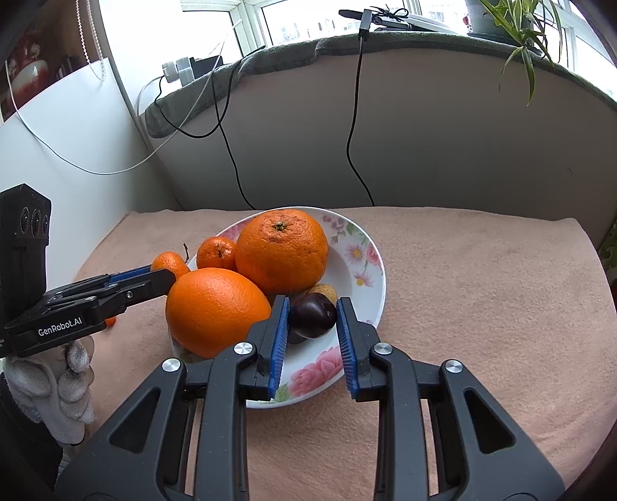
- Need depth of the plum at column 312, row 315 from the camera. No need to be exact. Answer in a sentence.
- In camera coordinates, the plum at column 312, row 315 has a depth of 0.11 m.
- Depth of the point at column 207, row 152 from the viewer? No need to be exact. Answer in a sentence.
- From the viewpoint of this photo, the point at column 207, row 152 is 0.42 m away.
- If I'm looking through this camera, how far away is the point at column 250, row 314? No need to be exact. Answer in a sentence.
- Seen from the camera, the point at column 250, row 314 lies at a depth of 0.14 m.
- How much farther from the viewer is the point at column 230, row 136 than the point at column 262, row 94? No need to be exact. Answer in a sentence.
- The offset in depth of the point at column 230, row 136 relative to the point at column 262, row 94 is 0.07 m.
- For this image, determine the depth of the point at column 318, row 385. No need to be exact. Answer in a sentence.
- Relative to the camera, the point at column 318, row 385 sits at a depth of 0.11 m.
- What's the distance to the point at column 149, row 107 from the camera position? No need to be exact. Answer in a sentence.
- The point at column 149, row 107 lies at roughly 0.37 m from the camera.
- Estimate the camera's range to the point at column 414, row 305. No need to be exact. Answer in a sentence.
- In this image, the depth of the point at column 414, row 305 is roughly 0.16 m.
